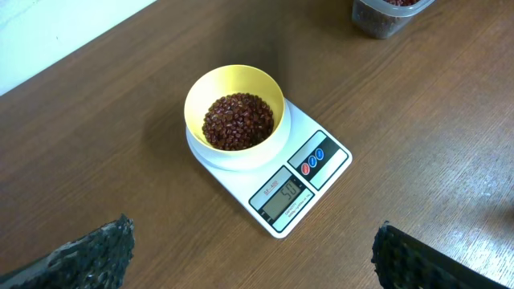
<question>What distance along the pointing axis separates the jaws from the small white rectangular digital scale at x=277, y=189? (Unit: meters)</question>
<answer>0.20 meters</answer>
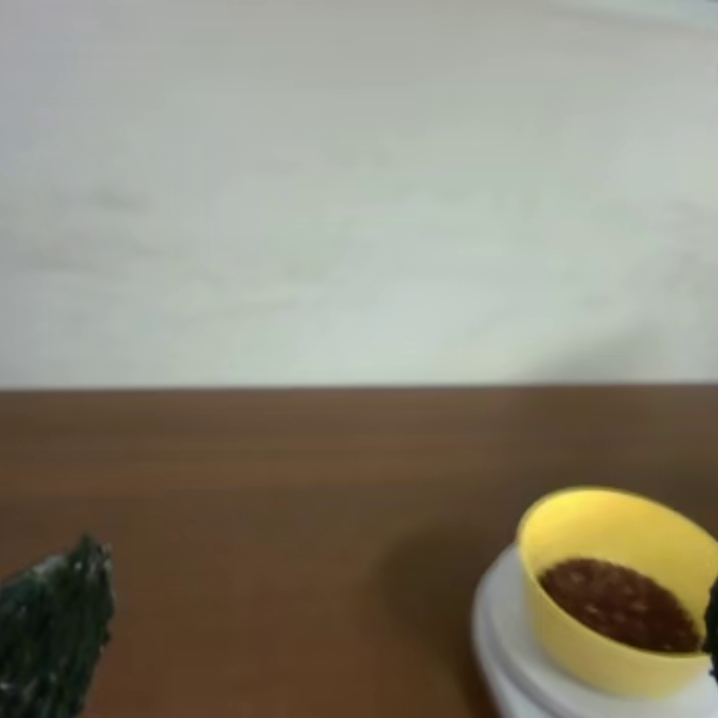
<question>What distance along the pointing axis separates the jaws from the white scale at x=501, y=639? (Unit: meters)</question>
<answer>0.17 meters</answer>
